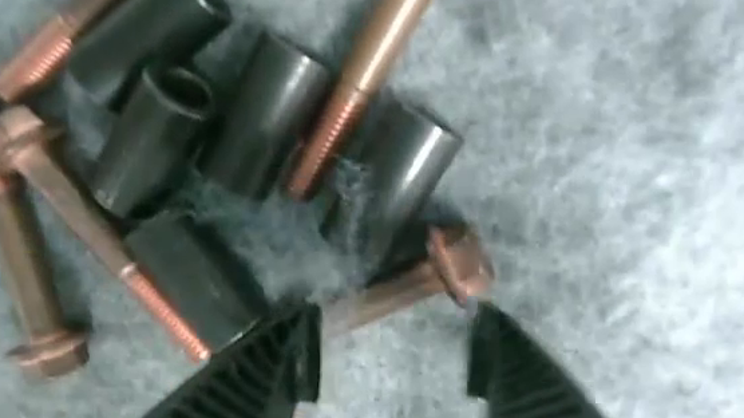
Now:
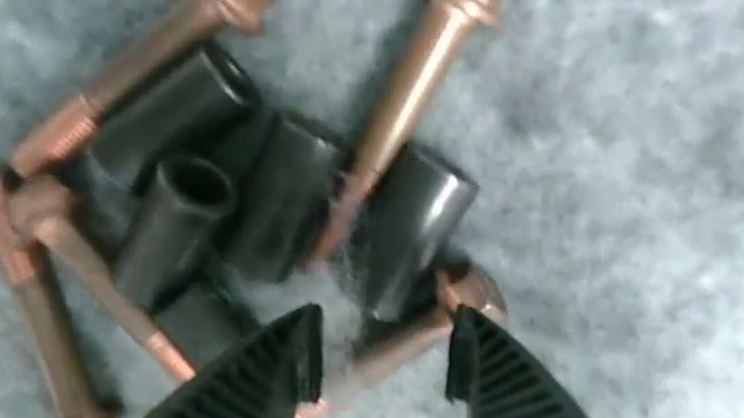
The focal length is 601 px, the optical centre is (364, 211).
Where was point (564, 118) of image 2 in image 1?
[524, 24]
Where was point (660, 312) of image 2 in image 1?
[618, 216]
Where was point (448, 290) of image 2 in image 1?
moved
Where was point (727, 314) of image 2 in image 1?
[682, 214]
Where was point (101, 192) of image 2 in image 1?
[78, 112]
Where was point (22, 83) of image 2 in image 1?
out of view
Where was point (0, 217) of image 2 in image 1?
out of view
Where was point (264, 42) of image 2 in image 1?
out of view
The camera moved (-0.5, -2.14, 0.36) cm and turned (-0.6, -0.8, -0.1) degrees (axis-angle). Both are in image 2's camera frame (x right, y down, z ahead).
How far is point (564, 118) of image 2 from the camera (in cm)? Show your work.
Same point in image 1: (524, 24)
Lens distortion: small
Corrected for the turn = (524, 24) rotated by (0.6, 0.8, 0.1) degrees = (534, 17)
Parallax in y = 17 - 118 = -101 px
Pixels from centre = 17 - 211 = -194 px
Depth = (focal length × move down - pixels from centre × move ahead) / parallax = (601 × (-2.14) - (-194) × 0.36) / (-101) = (-1286.14 - (-69.84)) / (-101) = -1216.3 / (-101) = 12.0 cm
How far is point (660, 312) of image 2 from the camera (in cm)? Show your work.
Same point in image 1: (618, 216)
Lens distortion: small
Corrected for the turn = (618, 216) rotated by (0.6, 0.8, 0.1) degrees = (628, 210)
Parallax in y = 210 - 312 = -102 px
Pixels from centre = 210 - 211 = -1 px
Depth = (focal length × move down - pixels from centre × move ahead) / parallax = (601 × (-2.14) - (-1) × 0.36) / (-102) = (-1286.14 - (-0.36)) / (-102) = -1285.78 / (-102) = 12.6 cm
